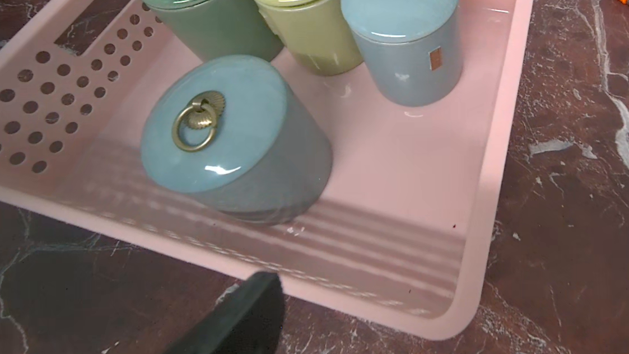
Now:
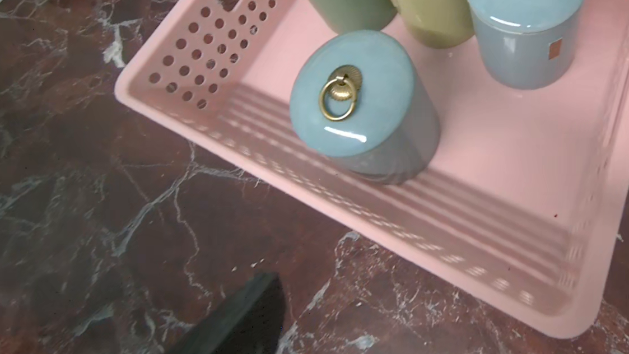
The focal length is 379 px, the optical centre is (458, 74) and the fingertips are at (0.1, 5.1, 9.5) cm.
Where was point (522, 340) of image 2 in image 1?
out of view
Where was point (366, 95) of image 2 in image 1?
[229, 120]
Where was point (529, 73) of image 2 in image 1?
[417, 87]
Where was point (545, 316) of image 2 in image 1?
[425, 319]
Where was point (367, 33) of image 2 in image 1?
[237, 58]
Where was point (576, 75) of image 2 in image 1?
[465, 85]
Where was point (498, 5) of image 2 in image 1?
[375, 19]
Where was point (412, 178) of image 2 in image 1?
[302, 213]
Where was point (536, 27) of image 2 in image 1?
[412, 36]
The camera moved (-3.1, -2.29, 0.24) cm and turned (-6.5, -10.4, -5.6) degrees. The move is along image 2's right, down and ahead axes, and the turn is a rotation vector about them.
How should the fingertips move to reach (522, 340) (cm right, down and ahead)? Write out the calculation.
In image 1: out of view, so can't triangulate
Depth by eye ≈ 23.7 cm
Right of the camera ≈ 4.1 cm
Down from the camera ≈ 15.6 cm
Offset = (right, down, depth) - fingertips = (4.1, 15.6, 23.7) - (0.1, 5.1, 9.5) = (4.0, 10.5, 14.2) cm
Between the fingers? no
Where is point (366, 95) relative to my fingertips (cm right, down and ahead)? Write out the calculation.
In image 1: (229, 120)
Lens distortion: small
Without the rotation = (229, 120) rotated by (6.5, 10.4, 5.6) degrees = (314, 57)
Parallax in x = 314 - 366 = -52 px
Pixels from centre = 314 - 458 = -144 px
Depth = (focal length × move right - pixels from centre × move ahead) / parallax = (379 × (-3.1) - (-144) × 0.24) / (-52) = (-1174.9 - (-34.56)) / (-52) = -1140.34 / (-52) = 21.9 cm
Right of the camera = (x - centre x) × depth / focal length = (366 - 458) × 21.9 / 379 = -5.3 cm
Down from the camera = (y - centre y) × depth / focal length = (95 - 74) × 21.9 / 379 = 1.2 cm
Offset = (right, down, depth) - fingertips = (-5.3, 1.2, 21.9) - (0.1, 5.1, 9.5) = (-5.4, -3.9, 12.4) cm
Between the fingers? no
